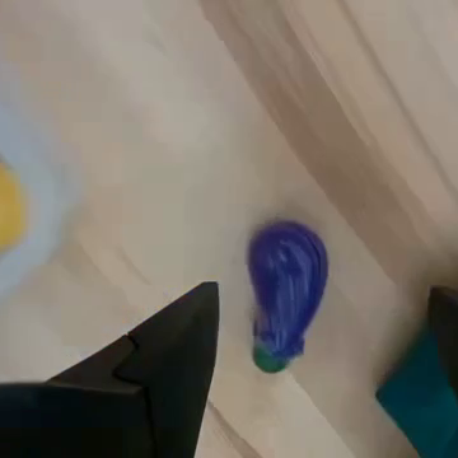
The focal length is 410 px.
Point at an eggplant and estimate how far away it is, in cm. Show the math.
Pixel: (285, 286)
Endpoints: (288, 220), (288, 365)
Apparent span = 365 - 220 = 145 px
Real span ≈ 6.8 cm
Distance = focal length · real span / apparent span = 410 · 6.8 / 145 = 19.2 cm
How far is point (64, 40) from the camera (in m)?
0.180
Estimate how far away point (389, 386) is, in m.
0.213
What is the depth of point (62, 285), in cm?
20.9
